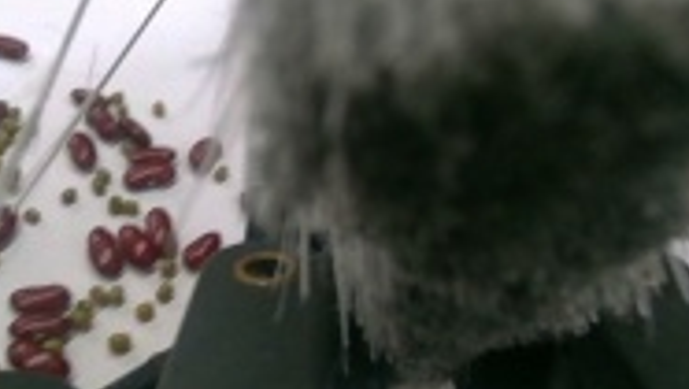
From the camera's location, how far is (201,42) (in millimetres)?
315

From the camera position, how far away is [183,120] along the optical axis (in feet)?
0.913

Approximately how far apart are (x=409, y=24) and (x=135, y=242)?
0.196 metres

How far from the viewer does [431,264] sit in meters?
0.059

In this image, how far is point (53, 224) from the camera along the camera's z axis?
0.767 ft

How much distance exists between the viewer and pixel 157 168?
0.836ft

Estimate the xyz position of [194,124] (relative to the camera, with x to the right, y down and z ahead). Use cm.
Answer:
(-5.3, -2.5, 27.9)

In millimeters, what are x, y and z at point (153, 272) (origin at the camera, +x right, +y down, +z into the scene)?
(-55, 22, 230)

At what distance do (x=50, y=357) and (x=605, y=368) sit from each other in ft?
0.539

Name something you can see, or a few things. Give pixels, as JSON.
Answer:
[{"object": "grey bristles", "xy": [513, 61]}]

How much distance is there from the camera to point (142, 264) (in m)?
0.228

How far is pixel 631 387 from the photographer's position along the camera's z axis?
0.065m

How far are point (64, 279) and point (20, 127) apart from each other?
0.206ft

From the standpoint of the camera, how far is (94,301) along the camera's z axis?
21.8 cm
